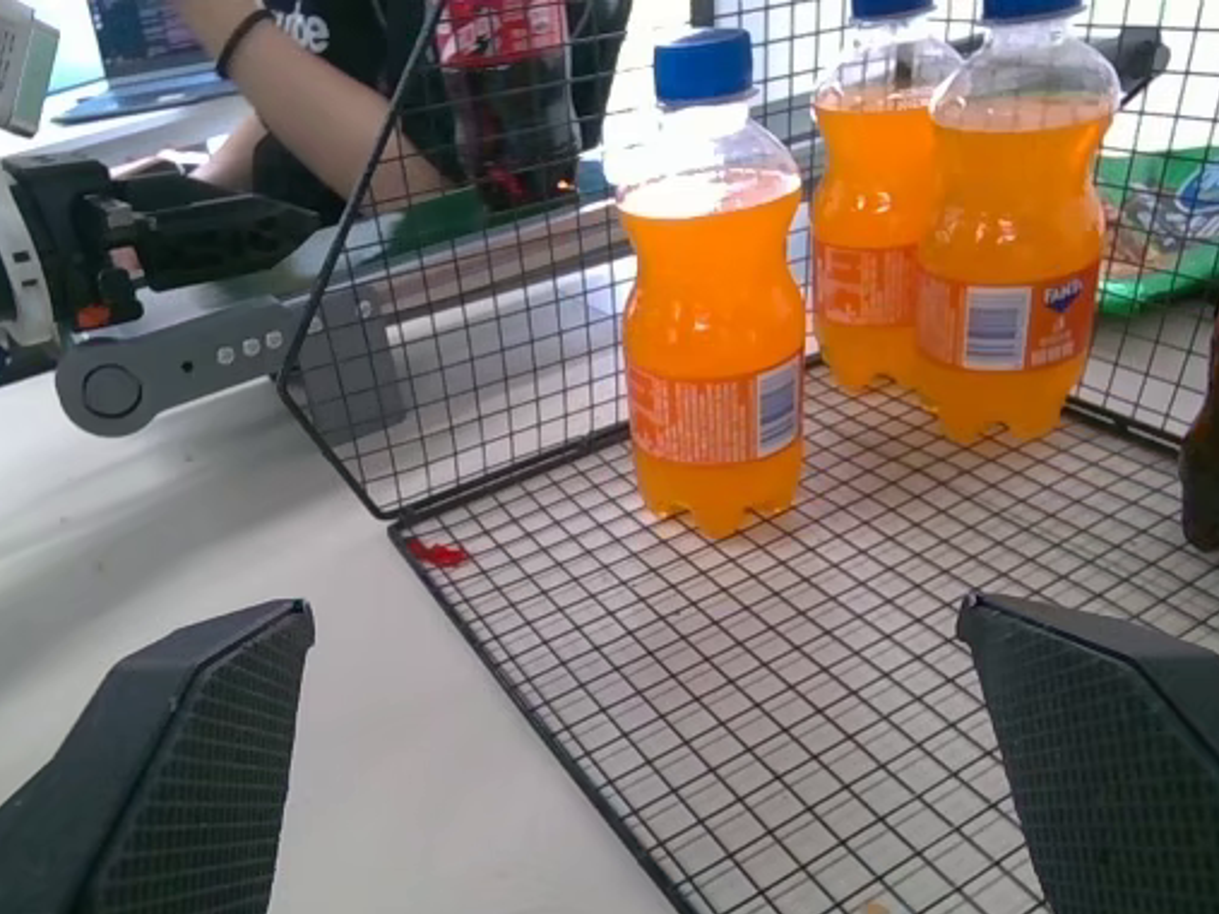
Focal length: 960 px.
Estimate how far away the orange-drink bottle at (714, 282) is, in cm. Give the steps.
Physical span ≈ 5.0 cm
Opposite edges: (635, 289), (791, 277)
Span in pixels = sqrt((791 - 635)^2 + (289 - 277)^2) = 156 px
Distance = focal length * physical span / span in pixels = 960 * 5.0 / 156 = 30.8 cm
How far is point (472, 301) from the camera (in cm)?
47.3
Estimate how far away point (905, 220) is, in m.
0.369
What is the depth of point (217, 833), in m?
0.074
